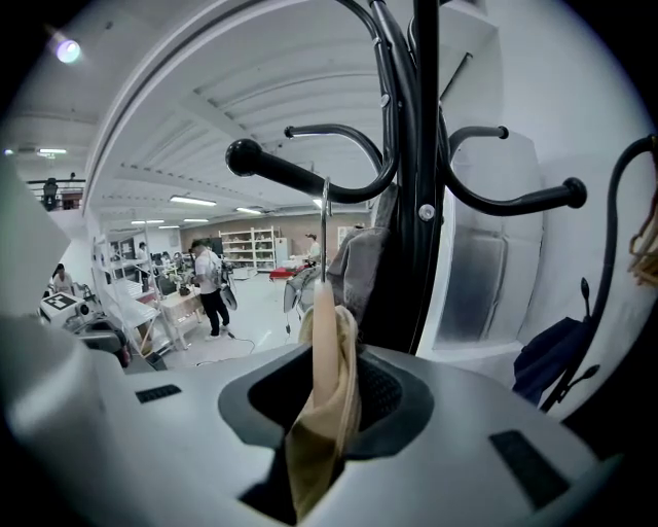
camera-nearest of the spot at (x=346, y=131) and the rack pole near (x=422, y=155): rack pole near (x=422, y=155)
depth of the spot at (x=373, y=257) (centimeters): 12.3
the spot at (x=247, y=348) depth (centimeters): 203.4
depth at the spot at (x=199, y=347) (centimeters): 186.8
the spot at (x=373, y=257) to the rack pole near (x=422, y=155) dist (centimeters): 8.5
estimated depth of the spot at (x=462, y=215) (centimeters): 29.8
